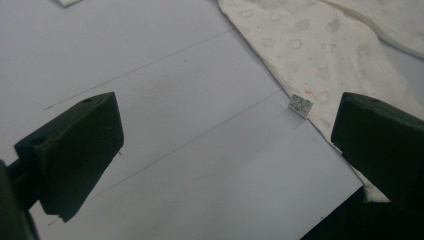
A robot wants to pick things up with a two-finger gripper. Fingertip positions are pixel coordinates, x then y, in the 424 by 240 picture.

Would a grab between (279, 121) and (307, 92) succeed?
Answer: Yes

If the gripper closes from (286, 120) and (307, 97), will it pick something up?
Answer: Yes

